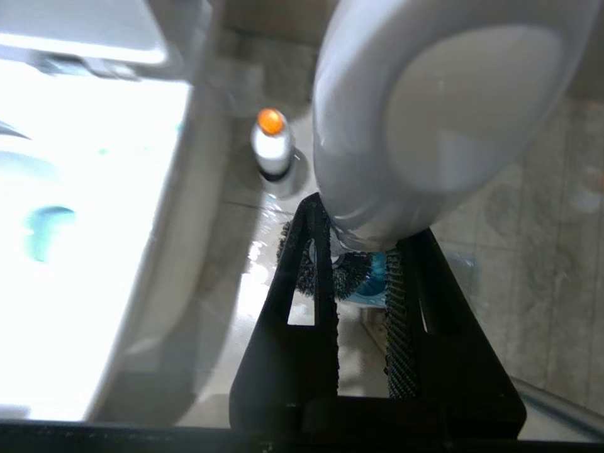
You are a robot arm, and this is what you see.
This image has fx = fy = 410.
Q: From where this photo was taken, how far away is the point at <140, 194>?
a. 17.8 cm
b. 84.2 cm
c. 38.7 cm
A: c. 38.7 cm
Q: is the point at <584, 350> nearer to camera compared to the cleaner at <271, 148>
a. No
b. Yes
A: a. No
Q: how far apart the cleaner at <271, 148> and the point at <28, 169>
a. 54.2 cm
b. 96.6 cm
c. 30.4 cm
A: c. 30.4 cm
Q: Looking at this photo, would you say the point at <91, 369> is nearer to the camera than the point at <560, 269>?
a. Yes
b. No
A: a. Yes
